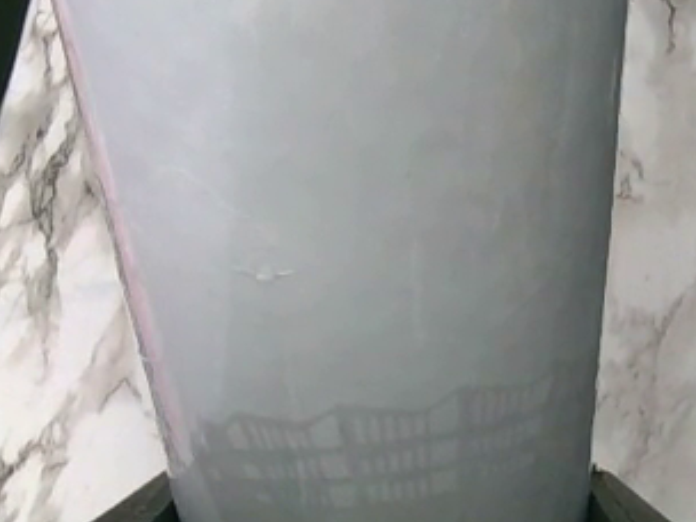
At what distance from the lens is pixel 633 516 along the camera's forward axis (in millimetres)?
114

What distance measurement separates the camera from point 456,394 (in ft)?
0.317

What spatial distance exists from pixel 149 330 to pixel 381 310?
0.097 feet

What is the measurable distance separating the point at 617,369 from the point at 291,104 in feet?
0.878

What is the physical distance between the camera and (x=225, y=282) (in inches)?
3.71

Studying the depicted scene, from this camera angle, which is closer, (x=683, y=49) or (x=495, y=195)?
(x=495, y=195)

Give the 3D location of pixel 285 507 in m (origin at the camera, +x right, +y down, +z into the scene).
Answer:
(-0.007, 0.029, 0.102)

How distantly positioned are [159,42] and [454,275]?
0.117ft

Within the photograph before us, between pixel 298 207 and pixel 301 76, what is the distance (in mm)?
12

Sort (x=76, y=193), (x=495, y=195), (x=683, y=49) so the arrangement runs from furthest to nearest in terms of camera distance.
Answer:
(x=76, y=193) → (x=683, y=49) → (x=495, y=195)

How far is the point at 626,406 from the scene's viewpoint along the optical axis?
0.321 meters

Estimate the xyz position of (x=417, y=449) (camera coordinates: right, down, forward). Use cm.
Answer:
(0.8, 2.1, 9.8)

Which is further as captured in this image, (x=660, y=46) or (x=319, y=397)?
(x=660, y=46)

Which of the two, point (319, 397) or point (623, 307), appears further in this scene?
point (623, 307)

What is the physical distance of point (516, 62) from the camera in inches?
3.46

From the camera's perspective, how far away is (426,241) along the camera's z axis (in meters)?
0.090

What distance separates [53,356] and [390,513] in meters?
0.309

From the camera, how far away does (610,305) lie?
0.333 metres

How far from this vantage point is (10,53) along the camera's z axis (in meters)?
0.423

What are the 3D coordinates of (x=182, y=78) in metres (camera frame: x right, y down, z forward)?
(-0.015, -0.017, 0.088)

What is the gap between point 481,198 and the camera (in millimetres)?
91

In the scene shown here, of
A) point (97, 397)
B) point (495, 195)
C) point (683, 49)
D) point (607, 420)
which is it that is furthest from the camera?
point (97, 397)
